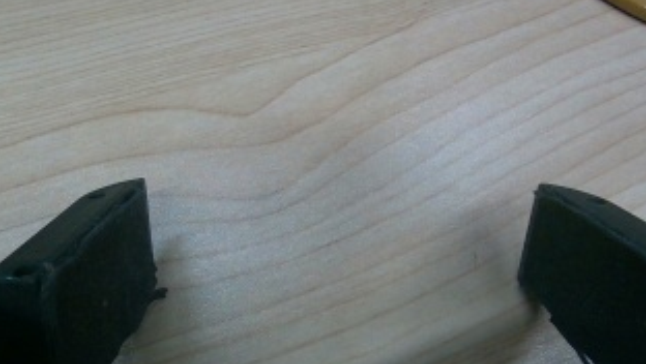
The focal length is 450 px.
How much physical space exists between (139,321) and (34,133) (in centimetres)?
6.1

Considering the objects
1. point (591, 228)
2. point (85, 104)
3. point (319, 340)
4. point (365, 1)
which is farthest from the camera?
point (365, 1)

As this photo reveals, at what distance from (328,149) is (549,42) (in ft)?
0.244

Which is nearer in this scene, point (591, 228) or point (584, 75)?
point (591, 228)

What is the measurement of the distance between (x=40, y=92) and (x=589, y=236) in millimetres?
129

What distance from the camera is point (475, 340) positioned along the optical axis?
94mm

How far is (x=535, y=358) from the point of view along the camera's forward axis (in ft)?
0.305

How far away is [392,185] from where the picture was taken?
10.9 cm

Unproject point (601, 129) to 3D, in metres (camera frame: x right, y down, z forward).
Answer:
(0.071, -0.014, 0.120)

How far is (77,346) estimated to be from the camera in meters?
0.060

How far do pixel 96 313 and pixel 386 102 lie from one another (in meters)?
0.085

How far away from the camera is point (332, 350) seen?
0.300 ft

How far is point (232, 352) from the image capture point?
0.294ft

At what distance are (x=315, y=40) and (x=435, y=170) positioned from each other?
0.168 ft

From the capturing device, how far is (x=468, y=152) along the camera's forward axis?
114 millimetres

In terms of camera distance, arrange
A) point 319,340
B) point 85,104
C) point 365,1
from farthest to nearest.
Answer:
point 365,1 > point 85,104 > point 319,340

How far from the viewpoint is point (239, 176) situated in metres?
0.108

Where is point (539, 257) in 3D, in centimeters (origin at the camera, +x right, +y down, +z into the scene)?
(3.7, 1.3, 7.8)

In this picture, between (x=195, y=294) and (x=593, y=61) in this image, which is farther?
(x=593, y=61)

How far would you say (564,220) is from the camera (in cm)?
7.2

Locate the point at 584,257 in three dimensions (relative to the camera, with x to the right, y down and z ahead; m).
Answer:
(0.038, 0.011, 0.068)

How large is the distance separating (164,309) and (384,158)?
0.062 metres
